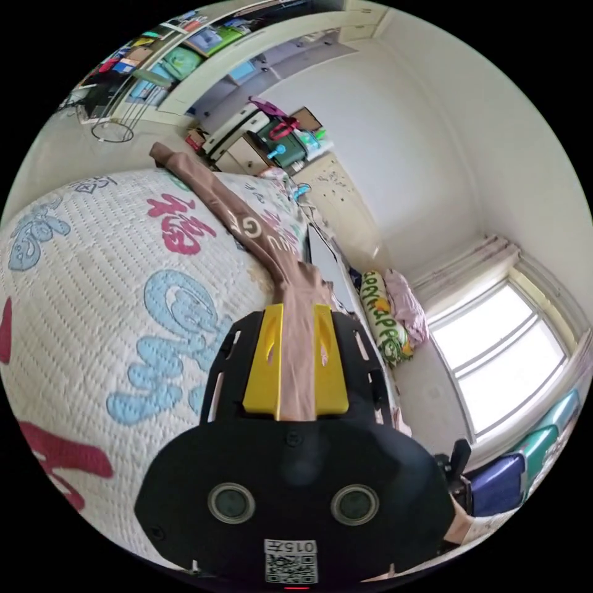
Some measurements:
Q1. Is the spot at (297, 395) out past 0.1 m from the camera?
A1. Yes

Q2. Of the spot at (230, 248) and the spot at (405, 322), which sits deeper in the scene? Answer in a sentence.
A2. For the spot at (230, 248) versus the spot at (405, 322), the deeper object is the spot at (405, 322).

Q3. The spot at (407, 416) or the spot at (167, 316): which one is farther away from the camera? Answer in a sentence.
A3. Checking the spot at (407, 416) against the spot at (167, 316), the farther from the camera turns out to be the spot at (407, 416).

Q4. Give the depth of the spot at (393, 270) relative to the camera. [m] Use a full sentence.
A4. The camera's distance to the spot at (393, 270) comes out to 2.31 m.

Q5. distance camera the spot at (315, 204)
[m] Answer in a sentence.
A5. The image puts the spot at (315, 204) at a depth of 2.19 m.

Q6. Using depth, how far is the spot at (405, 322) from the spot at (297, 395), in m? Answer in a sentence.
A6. The distance from the spot at (405, 322) to the spot at (297, 395) is 1.85 m.

